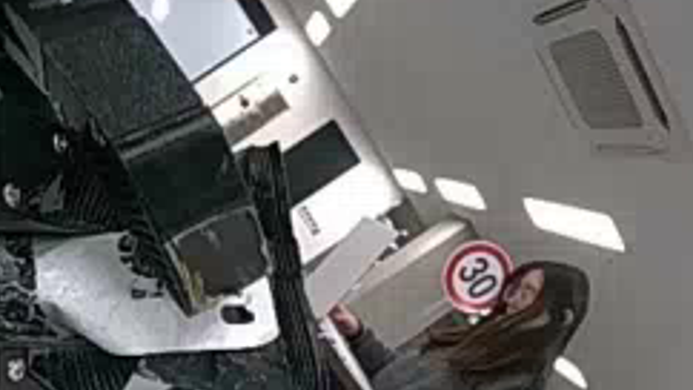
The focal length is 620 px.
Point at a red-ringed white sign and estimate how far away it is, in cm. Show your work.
Pixel: (479, 262)
Opposite edges: (460, 307), (490, 241)
Apparent span = sqrt((490 - 460)^2 + (307 - 241)^2) = 72 px
True span: about 47.0 cm
Distance from the camera = focal length * true span / apparent span = 620 * 47.0 / 72 = 404.7 cm
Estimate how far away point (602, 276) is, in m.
4.433
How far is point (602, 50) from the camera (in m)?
3.040
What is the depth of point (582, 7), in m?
2.971
